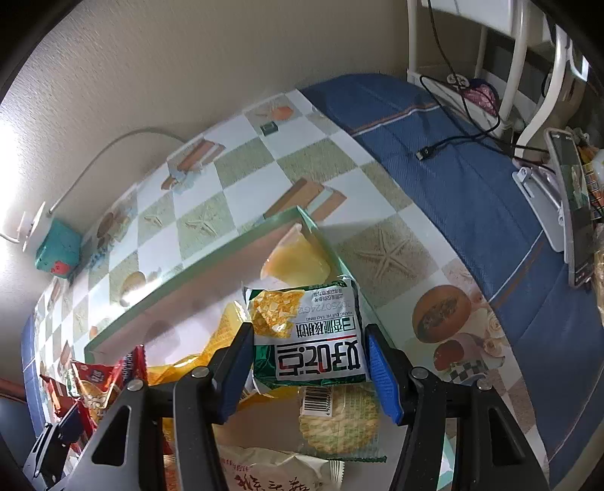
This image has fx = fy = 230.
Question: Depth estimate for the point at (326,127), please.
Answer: around 24 cm

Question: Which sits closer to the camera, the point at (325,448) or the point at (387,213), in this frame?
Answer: the point at (325,448)

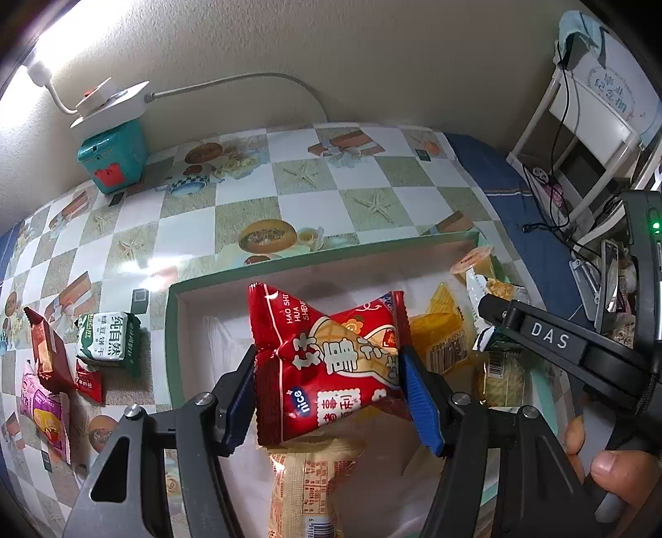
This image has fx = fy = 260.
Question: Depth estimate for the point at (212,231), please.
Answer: around 22 cm

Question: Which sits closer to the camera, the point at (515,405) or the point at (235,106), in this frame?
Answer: the point at (515,405)

